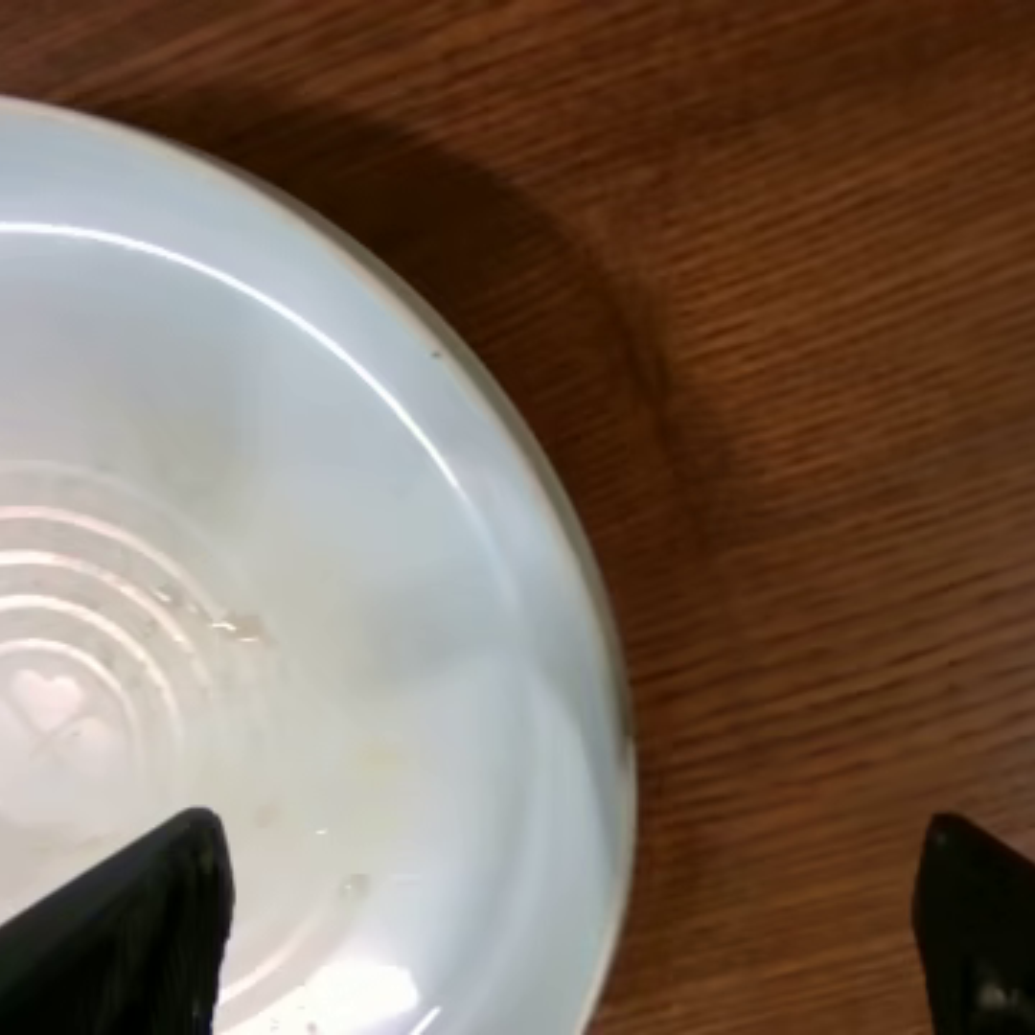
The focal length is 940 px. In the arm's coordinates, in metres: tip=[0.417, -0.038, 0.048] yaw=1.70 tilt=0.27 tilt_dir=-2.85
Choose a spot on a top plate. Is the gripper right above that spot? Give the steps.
Top plate: at (93, 518)
Spot straight below the gripper: (584, 721)
Error right in the picture ≈ -0.078 m
Error up in the picture ≈ 0.025 m
Picture right, in the arm's axes = (cos(yaw), sin(yaw)) = (cos(1.70), sin(1.70)) = (-0.129, 0.992)
Picture up, in the arm's axes = (-sin(yaw), cos(yaw)) = (-0.992, -0.129)
Move = error right × picture right + error up × picture up = -0.078 × (-0.129, 0.992) + 0.025 × (-0.992, -0.129) = (-0.015, -0.081) m
Target = tip + move = (0.417, -0.038) + (-0.015, -0.081) = (0.402, -0.119) m
Length of the move = √((-0.015)² + (-0.081)²) = 0.082 m
Lined up (within 0.02 m)? 0.082 ≥ 0.02, so no
